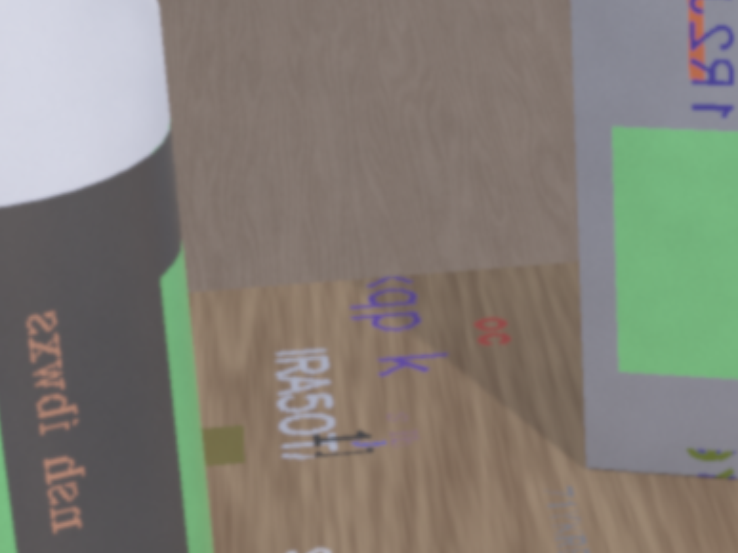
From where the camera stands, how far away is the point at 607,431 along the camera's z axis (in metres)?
0.54

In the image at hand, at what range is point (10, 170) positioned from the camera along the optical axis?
0.39m

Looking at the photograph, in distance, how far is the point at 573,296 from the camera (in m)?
0.62

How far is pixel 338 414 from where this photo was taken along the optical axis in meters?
0.57

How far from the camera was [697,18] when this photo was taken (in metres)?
0.50

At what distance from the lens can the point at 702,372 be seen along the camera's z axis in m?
0.53

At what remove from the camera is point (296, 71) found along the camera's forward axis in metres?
2.81

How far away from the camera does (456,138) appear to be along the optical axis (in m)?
2.61

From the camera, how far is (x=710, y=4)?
49.8 centimetres
